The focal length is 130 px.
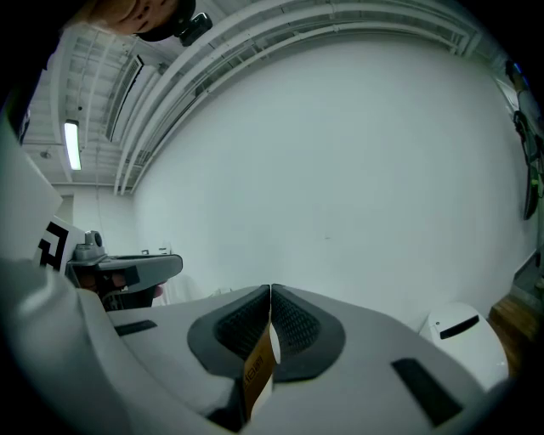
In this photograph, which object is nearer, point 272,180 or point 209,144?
point 272,180

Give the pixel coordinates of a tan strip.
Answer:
(257, 374)

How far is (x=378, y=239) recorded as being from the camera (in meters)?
0.516

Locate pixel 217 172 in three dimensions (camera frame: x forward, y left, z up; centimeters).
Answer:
(91.4, 42.3, 33.2)

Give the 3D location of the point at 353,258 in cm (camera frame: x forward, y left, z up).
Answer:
(56.6, -40.7, -21.5)

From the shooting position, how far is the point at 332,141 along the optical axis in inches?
23.45

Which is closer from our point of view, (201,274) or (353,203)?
(353,203)

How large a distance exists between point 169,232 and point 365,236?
178.4cm

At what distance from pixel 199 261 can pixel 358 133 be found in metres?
1.469

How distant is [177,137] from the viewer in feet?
4.018

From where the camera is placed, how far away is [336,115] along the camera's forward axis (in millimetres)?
576

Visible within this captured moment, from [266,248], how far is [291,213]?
0.843ft

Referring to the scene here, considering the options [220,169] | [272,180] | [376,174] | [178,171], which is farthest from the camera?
[178,171]

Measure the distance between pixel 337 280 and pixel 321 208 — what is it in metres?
0.394

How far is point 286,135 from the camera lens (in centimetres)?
69.9

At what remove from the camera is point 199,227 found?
3.297 ft

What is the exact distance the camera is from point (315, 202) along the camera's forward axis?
0.642 m

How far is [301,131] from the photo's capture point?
0.661 metres
